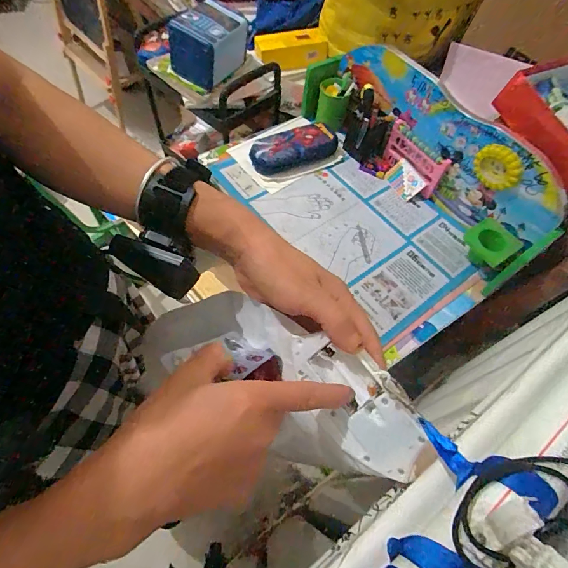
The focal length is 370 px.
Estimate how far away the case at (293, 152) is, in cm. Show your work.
Opposite edges: (251, 162), (337, 136)
Actual size ≈ 22.4 cm
Apparent size = √((337 - 251)² + (162 - 136)²) = 90 px
Distance from the camera = focal length × actual size / apparent size = 370 × 22.4 / 90 = 92.1 cm
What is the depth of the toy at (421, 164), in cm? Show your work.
Opposite edges: (388, 138), (439, 181)
Actual size ≈ 16.0 cm
Apparent size = √((439 - 388)² + (181 - 138)²) = 67 px
Distance from the camera = focal length × actual size / apparent size = 370 × 16.0 / 67 = 88.4 cm
